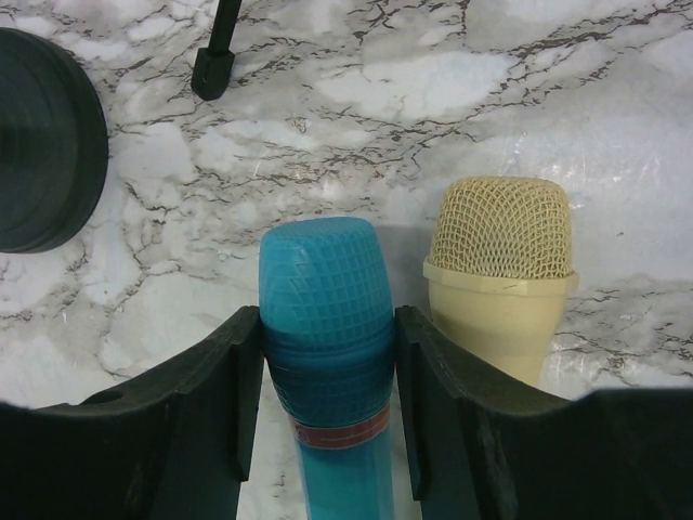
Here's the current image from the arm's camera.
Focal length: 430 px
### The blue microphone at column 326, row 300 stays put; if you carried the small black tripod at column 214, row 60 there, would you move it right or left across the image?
right

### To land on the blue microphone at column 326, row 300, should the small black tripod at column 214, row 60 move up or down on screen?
down

